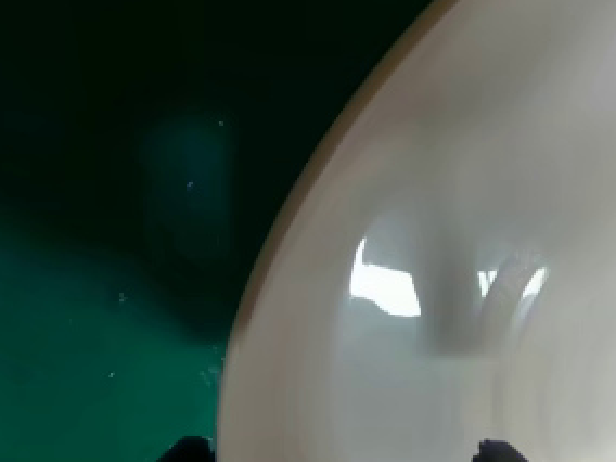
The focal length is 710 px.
Input: Report the depth value at point (x=178, y=100).
Output: 89 mm
Input: Could you tell me how far apart point (x=133, y=139) and point (x=46, y=163) really are?
Output: 12 mm
Input: How far away from the viewer does point (x=330, y=37) sit?
Output: 84 mm
Input: How far from the camera would you say point (x=178, y=163) is?
Output: 93 mm
Input: i need the depth for point (x=46, y=163)
Output: 93 mm
